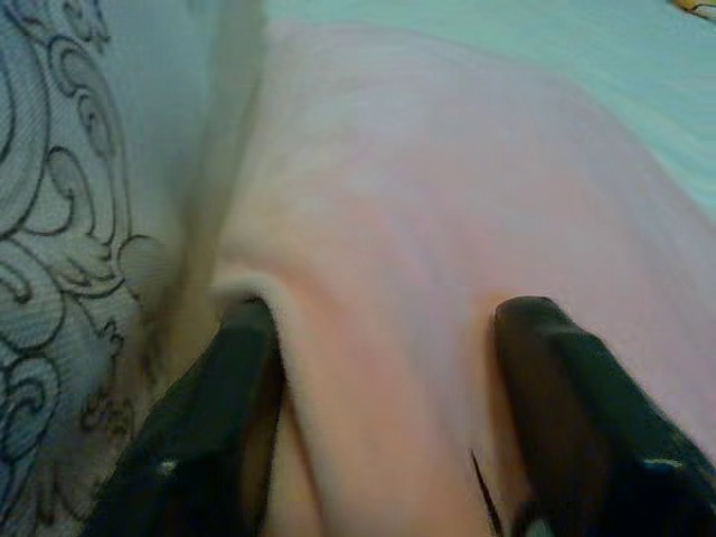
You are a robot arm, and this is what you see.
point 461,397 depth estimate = 3.4 in
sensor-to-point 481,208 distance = 5.0 in
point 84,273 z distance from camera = 3.8 in
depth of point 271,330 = 2.9 in
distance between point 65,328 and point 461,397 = 3.1 in
